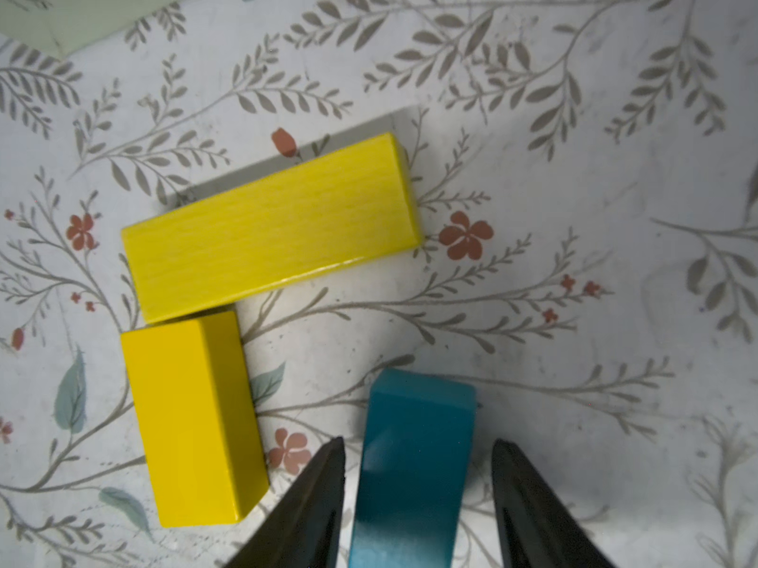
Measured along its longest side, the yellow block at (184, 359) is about 6 cm.
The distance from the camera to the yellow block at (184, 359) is 10 cm.
